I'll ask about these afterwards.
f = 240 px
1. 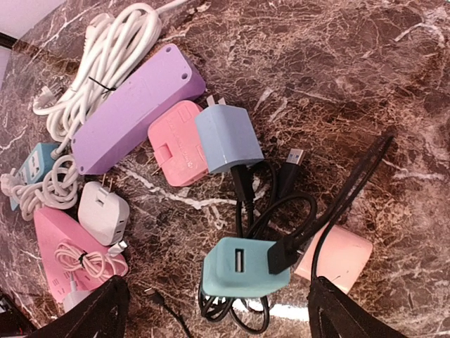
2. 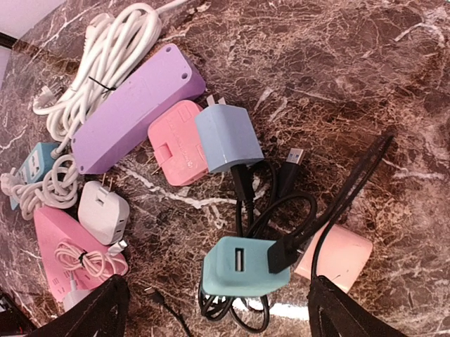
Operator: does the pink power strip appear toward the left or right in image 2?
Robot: left
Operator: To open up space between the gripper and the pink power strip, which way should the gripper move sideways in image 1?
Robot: right
